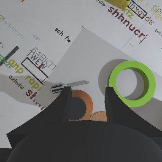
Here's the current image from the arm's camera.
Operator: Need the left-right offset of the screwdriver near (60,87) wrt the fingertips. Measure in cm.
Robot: 6.4 centimetres left.
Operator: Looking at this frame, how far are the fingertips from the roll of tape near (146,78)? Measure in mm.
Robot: Approximately 230 millimetres.
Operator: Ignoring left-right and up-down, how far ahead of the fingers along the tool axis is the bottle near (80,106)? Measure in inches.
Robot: Approximately 1.2 inches.
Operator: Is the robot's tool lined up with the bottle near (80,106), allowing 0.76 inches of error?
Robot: No.
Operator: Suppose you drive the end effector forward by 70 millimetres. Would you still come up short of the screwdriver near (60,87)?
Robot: Yes.
